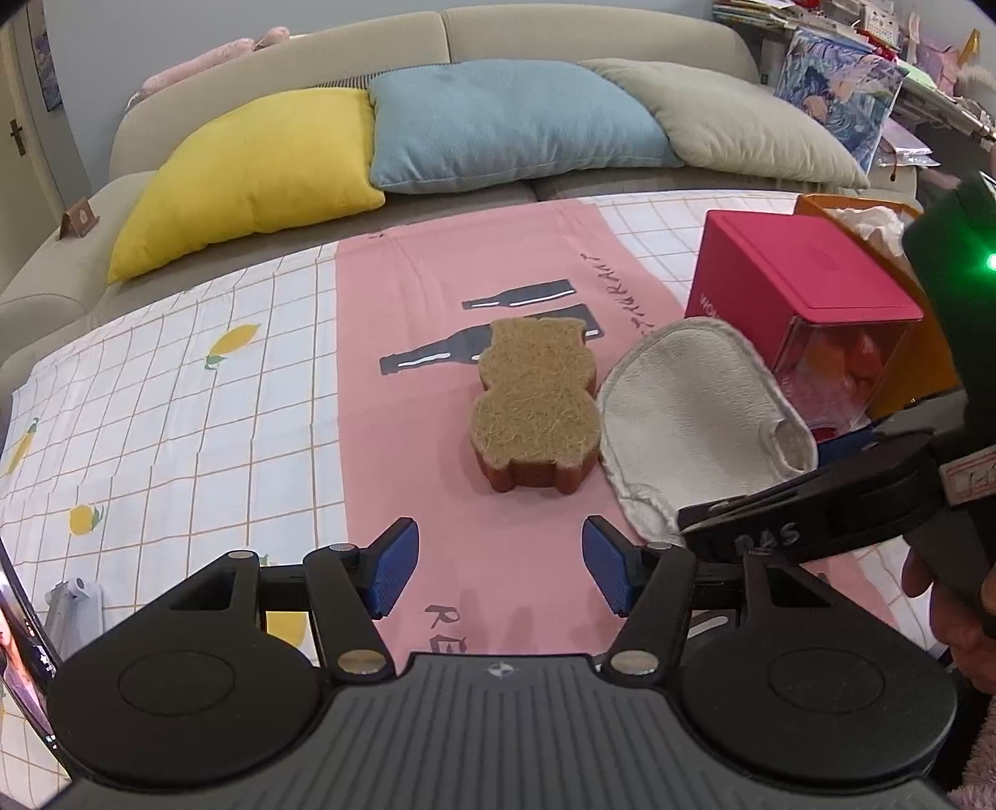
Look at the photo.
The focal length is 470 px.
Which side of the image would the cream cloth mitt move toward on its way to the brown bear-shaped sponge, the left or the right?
left
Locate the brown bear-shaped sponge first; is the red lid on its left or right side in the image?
right
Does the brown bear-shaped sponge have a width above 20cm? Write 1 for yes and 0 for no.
0
